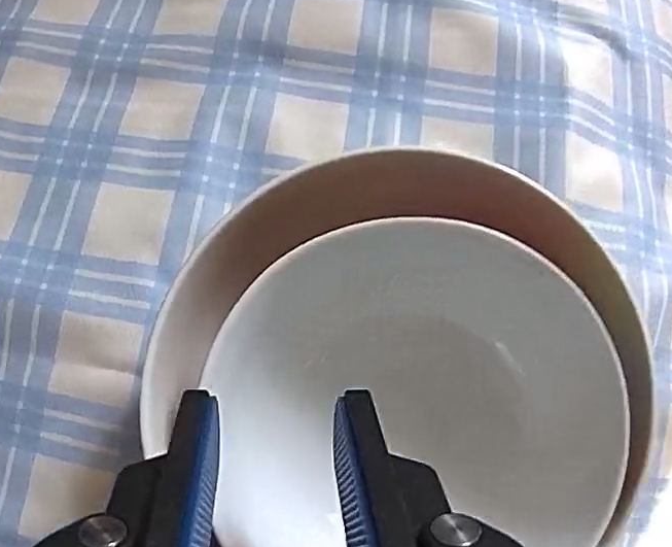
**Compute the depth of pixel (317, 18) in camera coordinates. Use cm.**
I'd estimate 25.2 cm.

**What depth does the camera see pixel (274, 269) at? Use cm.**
14.8 cm from the camera.

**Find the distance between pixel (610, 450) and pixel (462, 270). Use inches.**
It's about 2.3 in.

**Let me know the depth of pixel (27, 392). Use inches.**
Roughly 7.8 in.

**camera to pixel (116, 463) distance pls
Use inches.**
Estimated at 7.6 in.

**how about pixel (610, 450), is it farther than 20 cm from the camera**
No.

